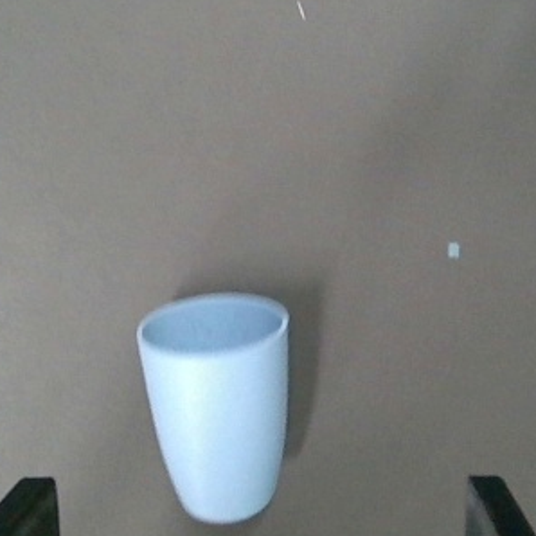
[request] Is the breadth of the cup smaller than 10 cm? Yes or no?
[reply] Yes.
